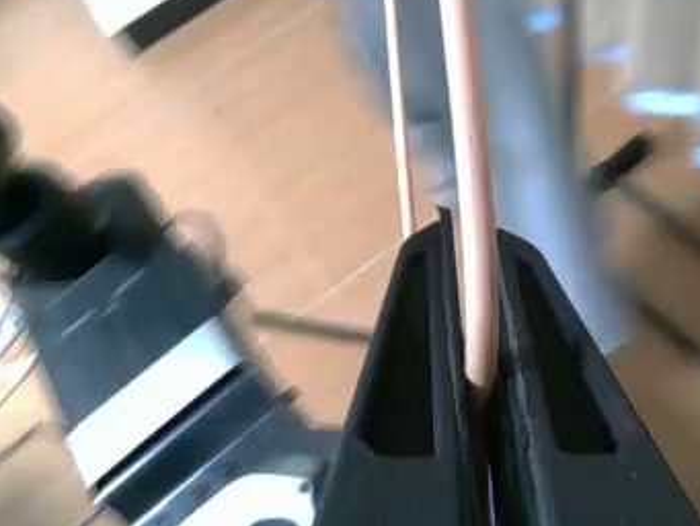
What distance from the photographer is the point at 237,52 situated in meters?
1.76

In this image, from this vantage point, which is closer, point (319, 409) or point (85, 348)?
point (85, 348)

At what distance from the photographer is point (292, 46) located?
5.536ft

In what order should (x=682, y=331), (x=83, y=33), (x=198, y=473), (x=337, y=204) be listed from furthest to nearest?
(x=83, y=33), (x=337, y=204), (x=682, y=331), (x=198, y=473)

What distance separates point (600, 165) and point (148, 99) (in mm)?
1191

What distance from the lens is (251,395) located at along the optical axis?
48.3 cm

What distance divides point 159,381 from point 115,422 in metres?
0.04

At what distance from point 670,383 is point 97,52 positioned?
176.8cm

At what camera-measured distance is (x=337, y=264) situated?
1.35m

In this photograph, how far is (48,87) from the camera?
6.623ft

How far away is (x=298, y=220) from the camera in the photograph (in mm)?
1443

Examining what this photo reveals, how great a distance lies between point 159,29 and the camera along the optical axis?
1911 millimetres

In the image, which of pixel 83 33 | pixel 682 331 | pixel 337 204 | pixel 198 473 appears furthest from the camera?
pixel 83 33

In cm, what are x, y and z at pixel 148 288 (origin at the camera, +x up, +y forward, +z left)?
(-2.1, 54.9, 15.9)

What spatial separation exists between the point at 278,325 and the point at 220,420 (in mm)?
865

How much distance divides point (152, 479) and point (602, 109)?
1098 millimetres

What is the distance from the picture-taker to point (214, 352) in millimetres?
499

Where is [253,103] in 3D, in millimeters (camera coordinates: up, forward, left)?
(385, 1655, 230)

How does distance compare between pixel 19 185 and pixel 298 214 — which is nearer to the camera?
pixel 19 185

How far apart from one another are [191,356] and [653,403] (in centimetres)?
78.2

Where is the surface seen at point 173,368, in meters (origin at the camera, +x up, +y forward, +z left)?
(-0.078, 0.502, 0.128)

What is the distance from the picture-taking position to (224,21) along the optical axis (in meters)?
1.83

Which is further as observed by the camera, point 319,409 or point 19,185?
point 319,409
